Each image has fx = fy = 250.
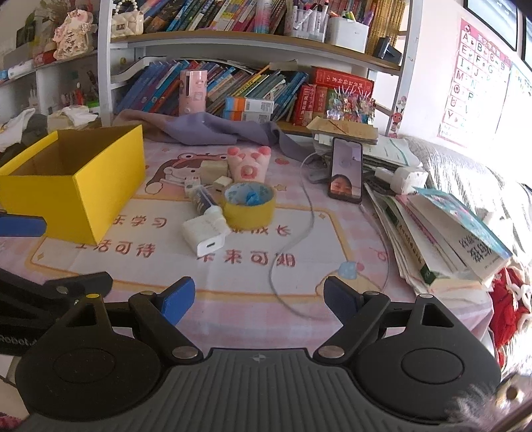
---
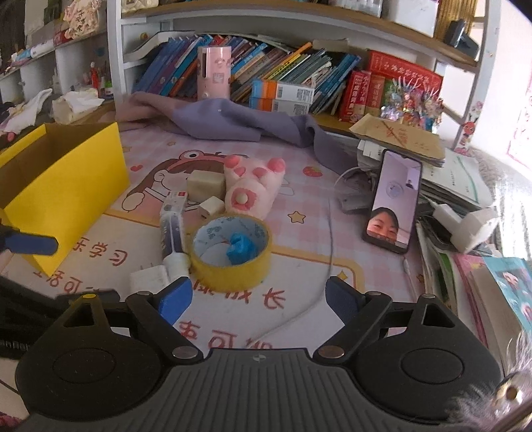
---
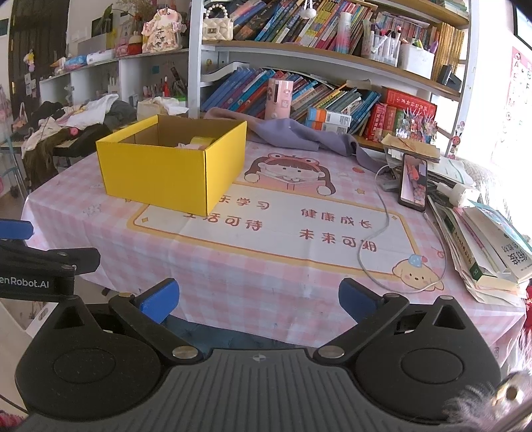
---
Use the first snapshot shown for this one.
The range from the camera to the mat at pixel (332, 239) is 38.6 cm.
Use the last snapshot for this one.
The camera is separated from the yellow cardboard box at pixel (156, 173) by 38.0 cm.
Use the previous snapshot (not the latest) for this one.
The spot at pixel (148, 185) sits 38.3 cm from the camera.
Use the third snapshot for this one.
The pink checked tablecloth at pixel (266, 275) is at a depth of 32.4 cm.
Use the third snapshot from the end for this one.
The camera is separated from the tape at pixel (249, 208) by 35.9 cm.
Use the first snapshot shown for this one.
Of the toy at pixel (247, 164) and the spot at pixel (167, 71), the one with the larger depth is the spot at pixel (167, 71).
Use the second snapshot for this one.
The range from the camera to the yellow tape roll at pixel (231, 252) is 25.6 cm.
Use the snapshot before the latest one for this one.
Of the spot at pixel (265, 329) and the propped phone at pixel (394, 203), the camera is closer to the spot at pixel (265, 329).
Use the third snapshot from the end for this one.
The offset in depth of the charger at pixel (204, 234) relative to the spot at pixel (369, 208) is -15.2 cm.
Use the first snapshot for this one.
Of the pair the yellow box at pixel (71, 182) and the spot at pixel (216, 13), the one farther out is the spot at pixel (216, 13).
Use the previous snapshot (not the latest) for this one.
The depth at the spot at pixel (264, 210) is 29.8 cm.
